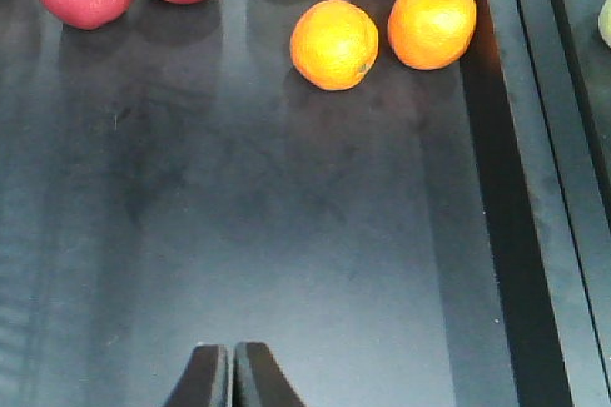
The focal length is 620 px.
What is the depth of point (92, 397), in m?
0.450
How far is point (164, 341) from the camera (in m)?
0.467
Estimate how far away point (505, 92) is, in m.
0.486
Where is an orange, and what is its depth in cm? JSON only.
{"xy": [333, 38], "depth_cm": 50.7}
